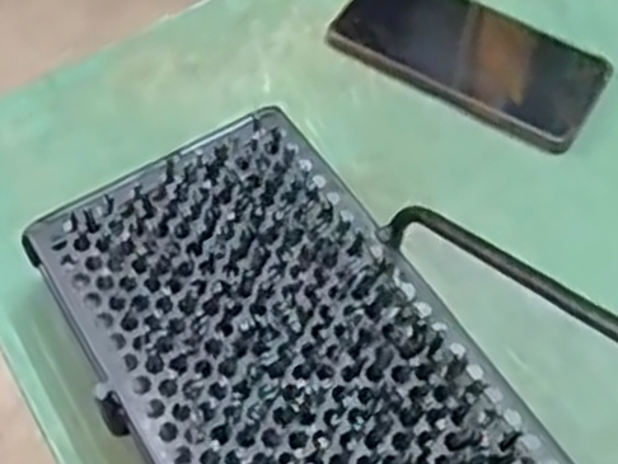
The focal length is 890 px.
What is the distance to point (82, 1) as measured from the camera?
1368 millimetres

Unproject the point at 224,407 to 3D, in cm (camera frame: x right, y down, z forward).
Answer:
(-3.6, 7.4, 37.7)

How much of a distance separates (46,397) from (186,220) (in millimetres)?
121

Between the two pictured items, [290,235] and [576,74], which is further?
[576,74]

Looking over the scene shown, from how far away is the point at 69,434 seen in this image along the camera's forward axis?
0.440 metres

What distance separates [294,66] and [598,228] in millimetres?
205

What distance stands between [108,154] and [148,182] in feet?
0.362

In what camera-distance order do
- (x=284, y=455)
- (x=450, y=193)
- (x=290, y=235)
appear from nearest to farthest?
(x=284, y=455), (x=290, y=235), (x=450, y=193)

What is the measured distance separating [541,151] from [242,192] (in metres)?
0.201

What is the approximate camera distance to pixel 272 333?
1.292 feet

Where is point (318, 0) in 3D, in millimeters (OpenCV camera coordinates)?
(6, -152, 580)

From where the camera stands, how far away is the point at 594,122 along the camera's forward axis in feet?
1.766

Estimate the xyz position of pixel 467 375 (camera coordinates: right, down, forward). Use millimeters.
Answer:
(65, 59, 380)

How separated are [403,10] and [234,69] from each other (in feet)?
0.382

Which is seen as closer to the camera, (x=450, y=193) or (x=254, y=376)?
(x=254, y=376)

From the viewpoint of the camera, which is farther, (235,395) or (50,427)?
(50,427)

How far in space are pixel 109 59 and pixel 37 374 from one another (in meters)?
0.204

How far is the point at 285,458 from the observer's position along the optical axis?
14.42 inches

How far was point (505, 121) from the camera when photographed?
54.2 centimetres

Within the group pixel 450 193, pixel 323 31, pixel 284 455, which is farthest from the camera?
pixel 323 31

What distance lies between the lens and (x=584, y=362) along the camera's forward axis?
471 mm

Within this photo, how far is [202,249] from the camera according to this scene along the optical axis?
413 mm

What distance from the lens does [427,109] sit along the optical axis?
21.44 inches
